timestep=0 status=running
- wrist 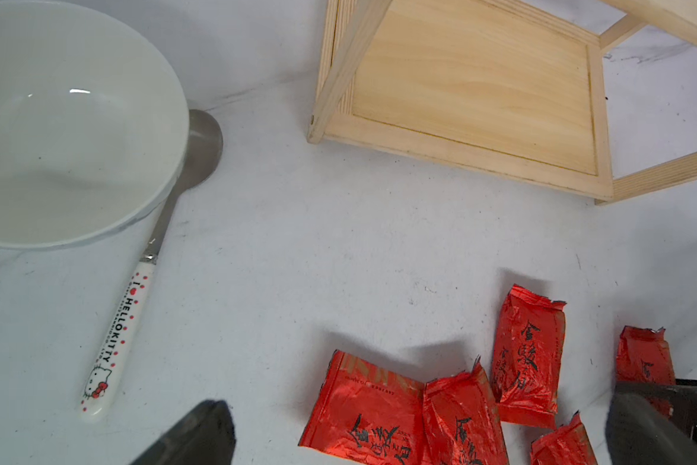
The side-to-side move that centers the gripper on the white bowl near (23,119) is 22.2 cm left.
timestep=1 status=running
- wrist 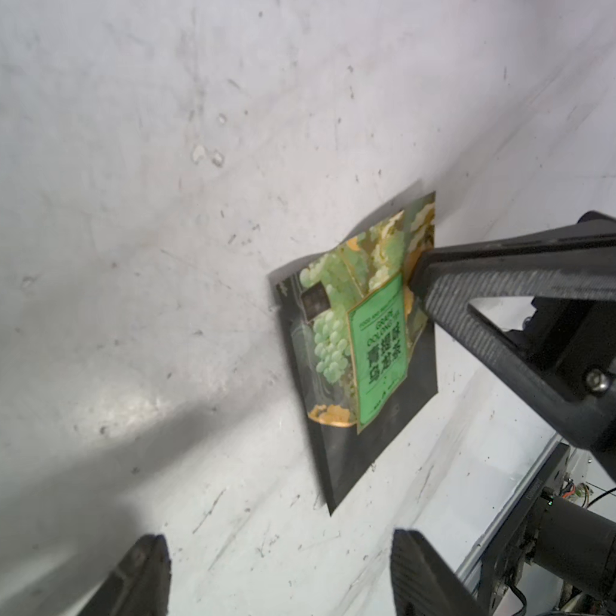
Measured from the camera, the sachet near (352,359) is 13.7 cm away.
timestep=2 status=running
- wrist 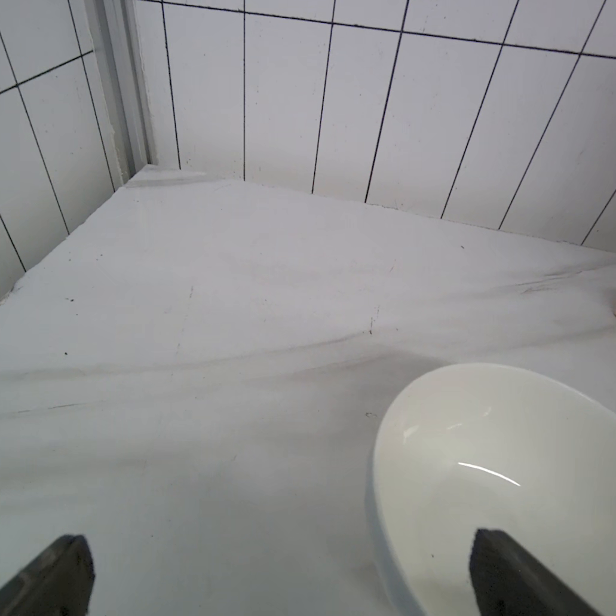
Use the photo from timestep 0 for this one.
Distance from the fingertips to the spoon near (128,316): 21.3 cm.
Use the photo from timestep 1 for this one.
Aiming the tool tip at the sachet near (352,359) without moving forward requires 2.9 cm right and 1.5 cm up.
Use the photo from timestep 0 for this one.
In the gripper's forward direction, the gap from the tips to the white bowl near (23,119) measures 16.0 cm.
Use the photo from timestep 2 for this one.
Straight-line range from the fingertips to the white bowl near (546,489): 14.5 cm.
